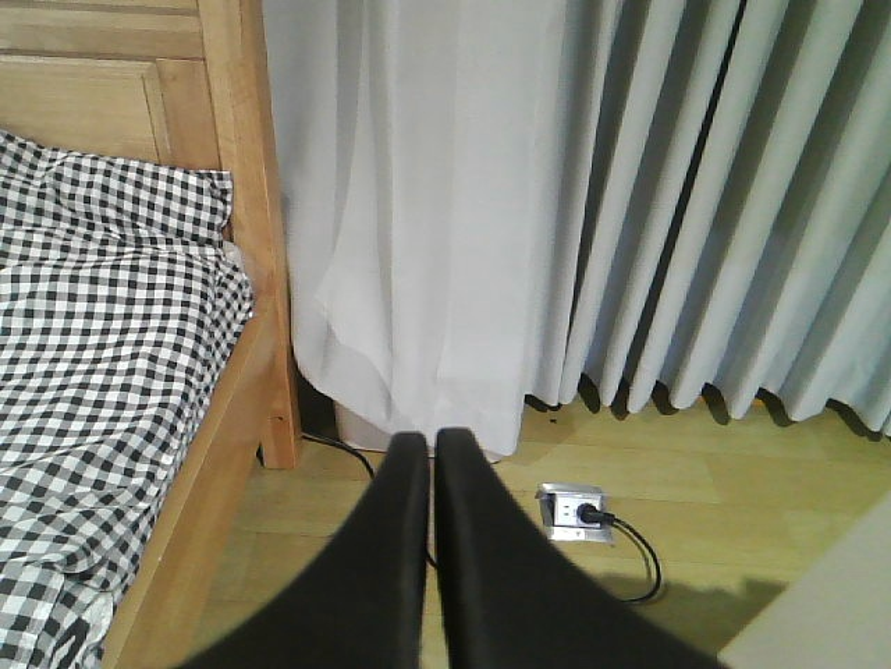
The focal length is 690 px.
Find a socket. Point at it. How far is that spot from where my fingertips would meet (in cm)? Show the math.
Where the fingertips would meet: at (431, 477), depth: about 12.0 cm
Socket: at (561, 501), depth: about 125.7 cm
Ahead = object depth - fingertip depth = 125.7 - 12.0 = 113.7 cm
Right of the fingertips: about 23.9 cm
Down from the fingertips: about 32.6 cm
Straight-line distance = sqrt(ahead^2 + right^2 + down^2) = sqrt(113.7^2 + 23.9^2 + 32.6^2) = 120.7 cm
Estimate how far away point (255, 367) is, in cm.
100.4
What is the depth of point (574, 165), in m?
1.151
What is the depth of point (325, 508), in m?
1.254
